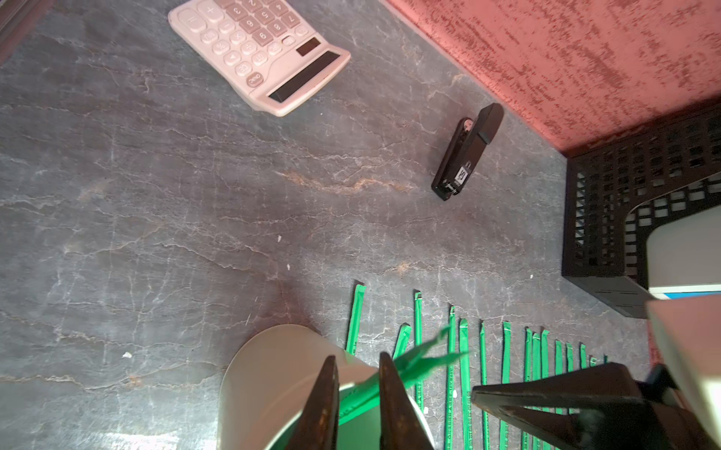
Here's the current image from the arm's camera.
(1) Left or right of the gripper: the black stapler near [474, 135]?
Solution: Right.
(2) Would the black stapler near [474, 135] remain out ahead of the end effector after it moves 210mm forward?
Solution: Yep.
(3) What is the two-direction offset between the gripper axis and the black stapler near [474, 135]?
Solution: Right by 165mm, up by 30mm.
